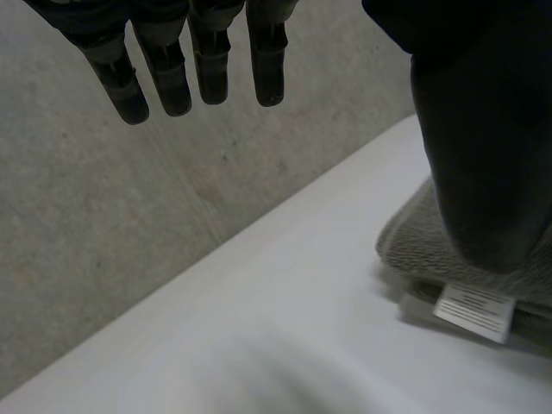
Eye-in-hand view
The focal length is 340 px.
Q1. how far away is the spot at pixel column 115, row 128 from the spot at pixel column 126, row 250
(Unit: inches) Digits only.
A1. 8.7

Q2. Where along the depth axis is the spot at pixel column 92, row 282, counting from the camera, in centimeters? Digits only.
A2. 59.4

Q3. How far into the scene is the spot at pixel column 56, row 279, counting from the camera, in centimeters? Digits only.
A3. 56.8

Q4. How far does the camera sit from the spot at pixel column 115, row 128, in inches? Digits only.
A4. 23.9

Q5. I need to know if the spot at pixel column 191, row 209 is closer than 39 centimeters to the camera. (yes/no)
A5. no

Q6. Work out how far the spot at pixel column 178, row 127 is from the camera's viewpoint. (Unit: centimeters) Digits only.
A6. 66.2

